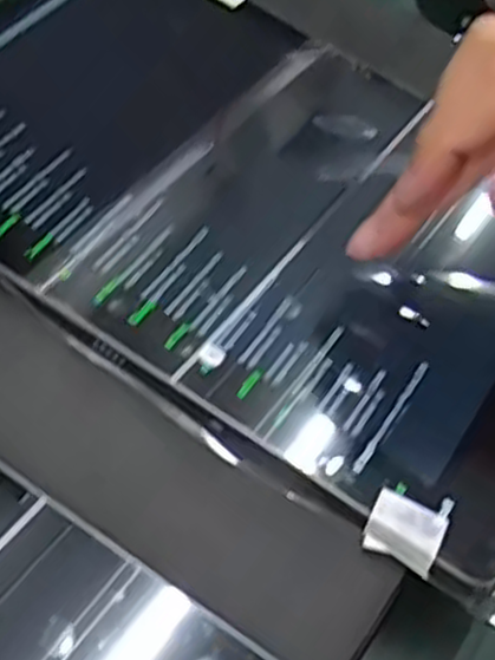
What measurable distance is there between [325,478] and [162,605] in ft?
0.194

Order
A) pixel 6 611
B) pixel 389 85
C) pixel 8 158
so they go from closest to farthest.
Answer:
pixel 6 611, pixel 8 158, pixel 389 85

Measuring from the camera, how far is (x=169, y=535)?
247 mm

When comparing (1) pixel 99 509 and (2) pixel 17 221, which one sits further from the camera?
(2) pixel 17 221

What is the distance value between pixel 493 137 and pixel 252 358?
3.68 inches

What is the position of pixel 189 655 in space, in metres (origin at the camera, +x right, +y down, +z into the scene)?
(-0.014, 0.079, 0.222)

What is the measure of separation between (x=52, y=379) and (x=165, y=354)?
0.110ft

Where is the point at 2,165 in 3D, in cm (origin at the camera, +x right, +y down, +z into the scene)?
(-8.1, -5.4, 30.2)

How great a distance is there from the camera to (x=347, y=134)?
33.0cm

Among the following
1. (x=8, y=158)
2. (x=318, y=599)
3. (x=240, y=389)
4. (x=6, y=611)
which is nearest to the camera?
(x=6, y=611)

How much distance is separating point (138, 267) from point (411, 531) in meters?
0.114

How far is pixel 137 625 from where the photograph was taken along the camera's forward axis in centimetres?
22.5

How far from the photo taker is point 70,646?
8.66 inches

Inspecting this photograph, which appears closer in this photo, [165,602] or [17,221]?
[165,602]

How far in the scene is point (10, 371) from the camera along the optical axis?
10.33 inches

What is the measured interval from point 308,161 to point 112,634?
0.180 meters

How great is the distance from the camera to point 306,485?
0.848 feet

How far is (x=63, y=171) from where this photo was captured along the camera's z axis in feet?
1.004

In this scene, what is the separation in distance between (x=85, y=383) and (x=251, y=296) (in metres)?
0.059

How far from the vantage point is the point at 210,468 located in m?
0.258

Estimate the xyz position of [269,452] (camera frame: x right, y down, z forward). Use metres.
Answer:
(0.006, 0.035, 0.261)

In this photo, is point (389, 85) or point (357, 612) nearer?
point (357, 612)

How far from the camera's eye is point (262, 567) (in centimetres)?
24.6
